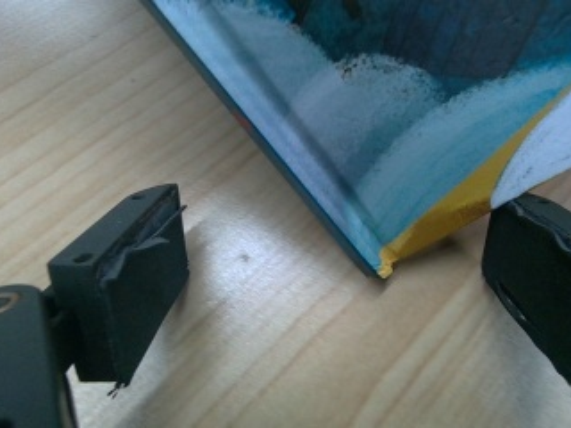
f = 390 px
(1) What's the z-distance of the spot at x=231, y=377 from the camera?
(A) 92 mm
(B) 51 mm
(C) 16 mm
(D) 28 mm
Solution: A
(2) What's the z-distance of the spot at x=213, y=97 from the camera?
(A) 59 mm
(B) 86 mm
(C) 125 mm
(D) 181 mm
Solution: C
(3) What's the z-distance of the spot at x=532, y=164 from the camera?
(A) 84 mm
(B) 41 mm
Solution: A
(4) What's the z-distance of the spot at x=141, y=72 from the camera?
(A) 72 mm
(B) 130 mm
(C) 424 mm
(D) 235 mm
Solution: B
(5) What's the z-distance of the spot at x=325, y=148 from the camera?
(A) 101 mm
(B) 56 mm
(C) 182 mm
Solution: A
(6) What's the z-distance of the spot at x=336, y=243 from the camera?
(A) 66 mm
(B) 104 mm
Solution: B
